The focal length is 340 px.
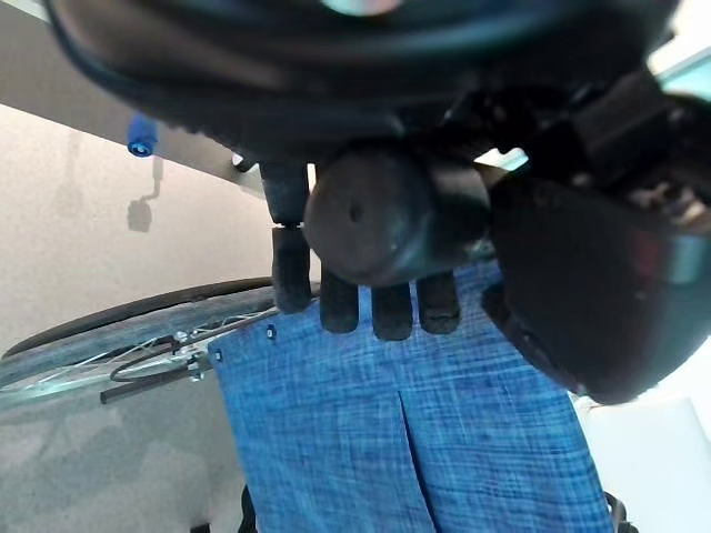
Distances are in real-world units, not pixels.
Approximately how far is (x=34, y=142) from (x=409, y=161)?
0.801 m

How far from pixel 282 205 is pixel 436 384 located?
13.4 cm

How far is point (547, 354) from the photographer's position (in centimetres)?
6.7

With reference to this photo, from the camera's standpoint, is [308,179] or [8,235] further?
[8,235]

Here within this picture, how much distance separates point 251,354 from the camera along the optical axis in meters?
0.326

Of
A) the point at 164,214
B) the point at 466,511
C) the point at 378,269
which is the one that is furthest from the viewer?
the point at 164,214

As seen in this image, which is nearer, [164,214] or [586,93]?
[586,93]

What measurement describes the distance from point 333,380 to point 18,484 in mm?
495

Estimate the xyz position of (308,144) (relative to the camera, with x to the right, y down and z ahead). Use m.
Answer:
(-0.013, -0.027, 0.067)

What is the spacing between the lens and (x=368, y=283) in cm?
7.0

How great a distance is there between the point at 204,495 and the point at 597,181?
2.429 ft

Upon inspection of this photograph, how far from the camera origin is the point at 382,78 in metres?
0.049

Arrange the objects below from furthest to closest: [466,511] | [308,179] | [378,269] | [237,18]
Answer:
[466,511], [308,179], [378,269], [237,18]

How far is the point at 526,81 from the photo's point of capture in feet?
0.156

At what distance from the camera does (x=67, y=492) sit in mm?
454

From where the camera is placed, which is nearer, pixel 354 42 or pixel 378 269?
pixel 354 42

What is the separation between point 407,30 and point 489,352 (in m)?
0.159

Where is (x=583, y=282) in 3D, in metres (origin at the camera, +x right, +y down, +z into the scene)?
(0.034, 0.001, 0.054)

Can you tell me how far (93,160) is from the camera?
633mm

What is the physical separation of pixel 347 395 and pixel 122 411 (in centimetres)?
48.4

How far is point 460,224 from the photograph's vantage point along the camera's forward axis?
0.066 meters

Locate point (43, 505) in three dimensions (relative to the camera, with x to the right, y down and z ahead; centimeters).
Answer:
(-43.2, 29.9, 43.0)

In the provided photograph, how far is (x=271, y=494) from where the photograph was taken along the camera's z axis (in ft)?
1.021
